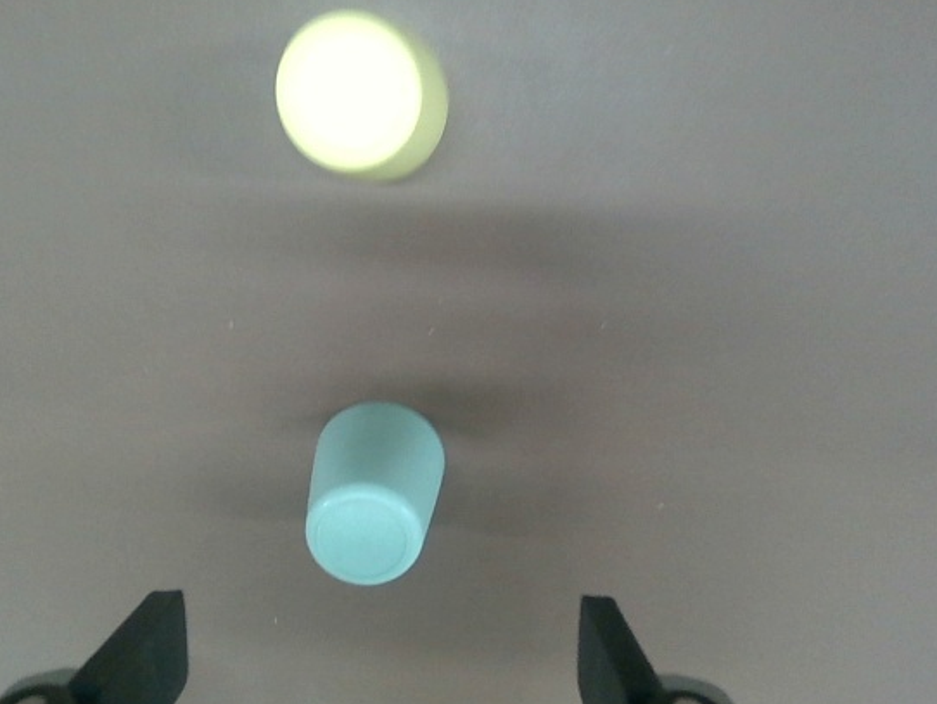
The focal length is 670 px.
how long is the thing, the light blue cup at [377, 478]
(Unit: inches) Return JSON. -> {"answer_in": 3.9}
